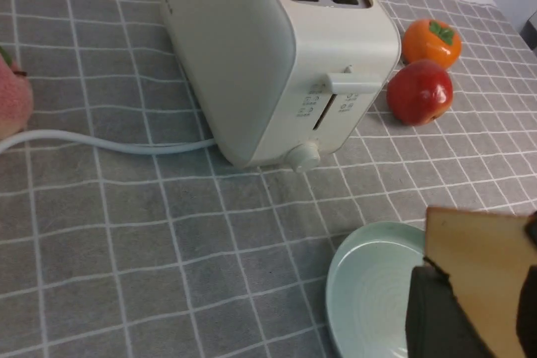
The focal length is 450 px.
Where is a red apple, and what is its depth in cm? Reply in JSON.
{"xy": [418, 92], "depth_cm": 53.3}
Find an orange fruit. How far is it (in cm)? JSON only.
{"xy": [431, 42], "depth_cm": 61.5}
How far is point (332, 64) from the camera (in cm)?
34.1
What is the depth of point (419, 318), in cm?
9.2
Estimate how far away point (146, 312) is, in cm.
32.9
